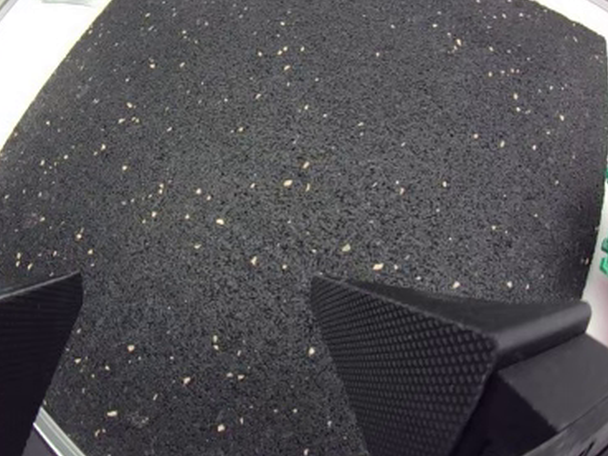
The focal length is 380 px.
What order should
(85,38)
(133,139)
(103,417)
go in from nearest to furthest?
(103,417), (133,139), (85,38)

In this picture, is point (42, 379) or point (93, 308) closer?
point (42, 379)

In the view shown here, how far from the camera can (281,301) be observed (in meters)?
0.261

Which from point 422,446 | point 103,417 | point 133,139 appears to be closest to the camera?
point 422,446

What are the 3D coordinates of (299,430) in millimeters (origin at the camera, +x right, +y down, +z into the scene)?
(5, 139, 234)

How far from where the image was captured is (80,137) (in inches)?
12.84

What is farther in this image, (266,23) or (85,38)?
(85,38)

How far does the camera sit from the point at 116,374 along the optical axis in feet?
0.847

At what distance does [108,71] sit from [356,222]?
310 mm

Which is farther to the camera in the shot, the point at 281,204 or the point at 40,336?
the point at 281,204

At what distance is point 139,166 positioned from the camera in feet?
1.002

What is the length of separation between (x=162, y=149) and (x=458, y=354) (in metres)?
0.303

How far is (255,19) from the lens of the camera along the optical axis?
33.4 cm

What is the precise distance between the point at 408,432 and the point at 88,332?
0.283 metres

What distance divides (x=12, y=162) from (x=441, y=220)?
17.55 inches

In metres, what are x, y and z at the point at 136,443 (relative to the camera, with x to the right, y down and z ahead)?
(-0.117, 0.176, 0.240)

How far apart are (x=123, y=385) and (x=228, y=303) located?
0.365 ft

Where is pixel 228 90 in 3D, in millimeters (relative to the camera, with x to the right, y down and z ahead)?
(-64, -123, 314)

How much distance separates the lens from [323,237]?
0.269 m

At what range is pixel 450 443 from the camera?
0.061 meters

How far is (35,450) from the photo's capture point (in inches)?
8.02

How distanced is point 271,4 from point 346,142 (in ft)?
0.590

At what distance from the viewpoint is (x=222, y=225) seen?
0.281m
